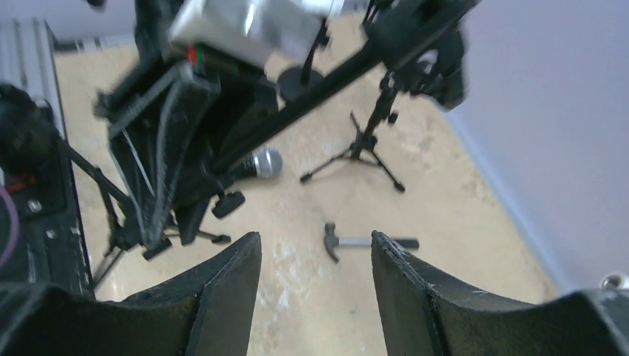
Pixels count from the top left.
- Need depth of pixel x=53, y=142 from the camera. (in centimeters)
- 49.9cm.
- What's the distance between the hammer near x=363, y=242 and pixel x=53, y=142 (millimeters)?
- 519mm.
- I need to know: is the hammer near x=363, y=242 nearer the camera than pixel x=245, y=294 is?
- No.
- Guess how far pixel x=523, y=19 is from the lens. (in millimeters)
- 523mm.
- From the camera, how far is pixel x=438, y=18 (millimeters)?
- 116mm.
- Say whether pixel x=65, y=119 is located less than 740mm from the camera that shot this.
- Yes.
